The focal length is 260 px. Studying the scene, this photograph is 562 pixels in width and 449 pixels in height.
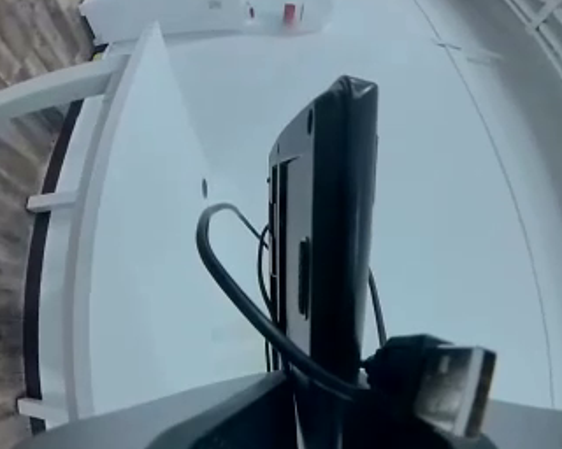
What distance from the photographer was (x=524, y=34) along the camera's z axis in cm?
136.9

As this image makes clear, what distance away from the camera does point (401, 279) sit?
908 millimetres

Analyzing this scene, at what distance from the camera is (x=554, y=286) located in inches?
34.78

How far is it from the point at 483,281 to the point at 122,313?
121.2cm

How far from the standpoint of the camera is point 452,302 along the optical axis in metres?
0.875

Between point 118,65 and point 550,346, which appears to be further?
point 550,346

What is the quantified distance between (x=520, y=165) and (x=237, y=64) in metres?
1.623

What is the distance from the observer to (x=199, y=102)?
1.166m

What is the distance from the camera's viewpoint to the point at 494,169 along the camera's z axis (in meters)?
1.086

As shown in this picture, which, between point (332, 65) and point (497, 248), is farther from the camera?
point (332, 65)

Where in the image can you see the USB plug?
[453,386]

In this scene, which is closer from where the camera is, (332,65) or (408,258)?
(408,258)

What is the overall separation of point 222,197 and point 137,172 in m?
0.586

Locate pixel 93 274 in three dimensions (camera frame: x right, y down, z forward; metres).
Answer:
(-0.223, 0.056, 0.286)

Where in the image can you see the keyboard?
[325,228]

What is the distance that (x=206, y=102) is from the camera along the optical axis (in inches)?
45.89

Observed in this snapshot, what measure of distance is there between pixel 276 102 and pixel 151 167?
850 mm

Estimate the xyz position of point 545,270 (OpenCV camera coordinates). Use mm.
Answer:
(1288, 220, 911)

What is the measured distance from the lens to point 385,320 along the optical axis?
2.824 feet
